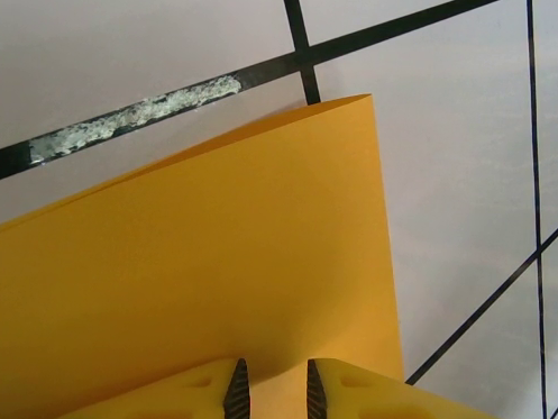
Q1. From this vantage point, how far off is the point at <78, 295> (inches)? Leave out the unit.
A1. 2.7

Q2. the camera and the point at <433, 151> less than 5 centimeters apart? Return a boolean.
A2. false

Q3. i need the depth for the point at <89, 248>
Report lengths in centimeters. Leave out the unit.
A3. 6.7

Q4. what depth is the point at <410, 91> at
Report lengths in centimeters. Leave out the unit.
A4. 11.5

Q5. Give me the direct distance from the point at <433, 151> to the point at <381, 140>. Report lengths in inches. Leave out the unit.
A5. 0.9

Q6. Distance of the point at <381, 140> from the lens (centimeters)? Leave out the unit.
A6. 11.1

